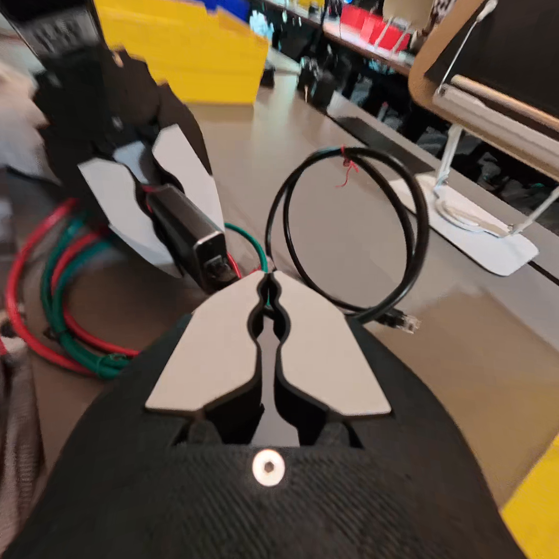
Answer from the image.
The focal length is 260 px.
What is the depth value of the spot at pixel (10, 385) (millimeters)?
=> 198 millimeters
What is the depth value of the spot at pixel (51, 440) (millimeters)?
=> 139 millimeters
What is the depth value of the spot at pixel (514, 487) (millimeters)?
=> 186 millimeters
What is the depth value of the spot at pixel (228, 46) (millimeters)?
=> 447 millimeters
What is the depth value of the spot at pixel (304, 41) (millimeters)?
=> 2350 millimeters
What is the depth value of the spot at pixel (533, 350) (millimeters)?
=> 286 millimeters
